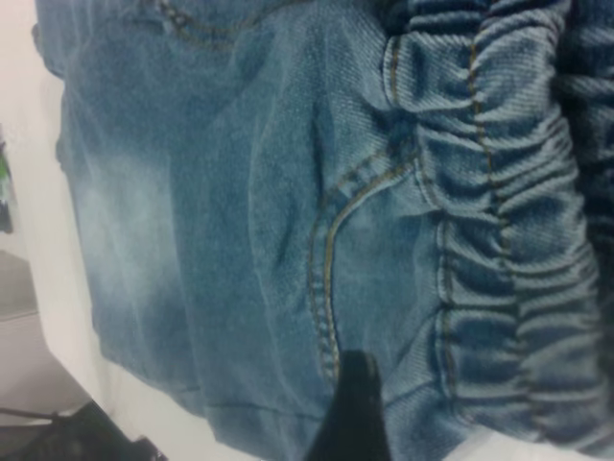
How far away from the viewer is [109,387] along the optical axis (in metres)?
0.527

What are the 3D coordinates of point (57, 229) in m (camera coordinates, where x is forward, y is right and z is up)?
(0.557, -0.232, 0.006)

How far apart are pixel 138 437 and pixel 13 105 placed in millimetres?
352

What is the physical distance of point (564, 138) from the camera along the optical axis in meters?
0.123

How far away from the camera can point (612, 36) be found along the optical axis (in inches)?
4.71

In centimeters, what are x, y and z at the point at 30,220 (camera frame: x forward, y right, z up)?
(64.4, -29.7, 1.6)

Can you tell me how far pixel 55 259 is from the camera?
1.951 ft

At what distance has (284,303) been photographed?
21.9 centimetres

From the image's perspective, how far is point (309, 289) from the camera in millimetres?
206

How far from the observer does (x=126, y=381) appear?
1.582 feet

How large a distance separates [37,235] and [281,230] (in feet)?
1.652

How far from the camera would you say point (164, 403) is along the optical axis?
1.357ft

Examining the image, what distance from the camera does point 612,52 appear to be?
121mm

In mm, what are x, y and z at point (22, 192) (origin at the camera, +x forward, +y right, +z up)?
(645, -306, 47)
